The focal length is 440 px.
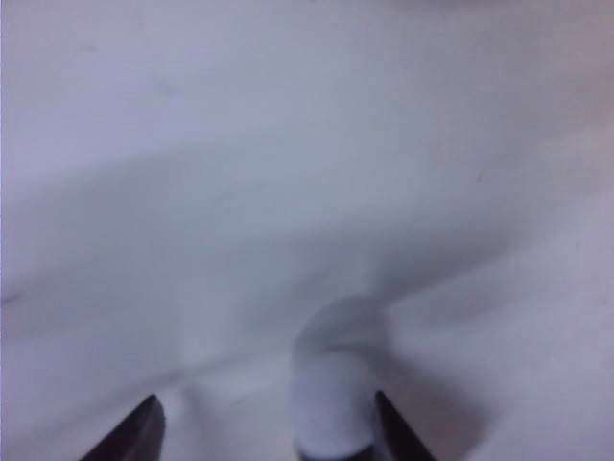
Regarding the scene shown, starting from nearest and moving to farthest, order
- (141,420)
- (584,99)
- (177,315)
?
(141,420), (177,315), (584,99)

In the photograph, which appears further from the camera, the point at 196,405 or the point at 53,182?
the point at 196,405

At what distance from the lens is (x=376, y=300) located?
0.423ft

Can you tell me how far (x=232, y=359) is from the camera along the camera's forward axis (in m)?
0.119

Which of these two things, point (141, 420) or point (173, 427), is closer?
point (141, 420)

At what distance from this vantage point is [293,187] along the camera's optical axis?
4.31 inches

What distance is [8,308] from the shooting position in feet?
0.314

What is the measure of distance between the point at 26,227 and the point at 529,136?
132 mm

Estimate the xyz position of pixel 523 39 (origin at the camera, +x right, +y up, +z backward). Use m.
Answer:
(0.057, 0.051, -0.119)

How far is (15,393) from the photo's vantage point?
10.2cm

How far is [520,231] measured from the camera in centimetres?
14.0

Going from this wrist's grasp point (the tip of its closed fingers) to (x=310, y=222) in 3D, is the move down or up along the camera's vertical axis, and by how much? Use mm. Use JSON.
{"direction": "up", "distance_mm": 39}

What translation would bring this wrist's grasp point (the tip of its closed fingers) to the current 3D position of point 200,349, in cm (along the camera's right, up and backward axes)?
(-2.1, 0.6, -1.9)

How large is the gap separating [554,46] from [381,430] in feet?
0.367

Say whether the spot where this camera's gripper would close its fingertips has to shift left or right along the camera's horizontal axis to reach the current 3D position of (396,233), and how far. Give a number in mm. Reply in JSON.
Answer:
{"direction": "right", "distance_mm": 33}

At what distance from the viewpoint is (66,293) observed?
0.099 meters

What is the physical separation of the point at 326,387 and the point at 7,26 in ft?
0.383

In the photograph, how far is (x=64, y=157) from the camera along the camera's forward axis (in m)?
0.091

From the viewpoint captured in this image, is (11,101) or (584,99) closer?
(11,101)

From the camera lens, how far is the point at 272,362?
0.123 metres

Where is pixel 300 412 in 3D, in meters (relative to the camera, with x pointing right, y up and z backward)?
(-0.004, -0.055, -0.131)

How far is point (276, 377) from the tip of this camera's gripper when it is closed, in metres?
0.030

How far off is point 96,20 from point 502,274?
0.131 m

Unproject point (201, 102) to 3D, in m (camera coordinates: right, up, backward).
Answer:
(-0.024, 0.028, -0.096)

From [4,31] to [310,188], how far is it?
70mm

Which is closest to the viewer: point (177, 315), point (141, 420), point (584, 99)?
point (141, 420)

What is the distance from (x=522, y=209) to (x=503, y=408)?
0.079 meters
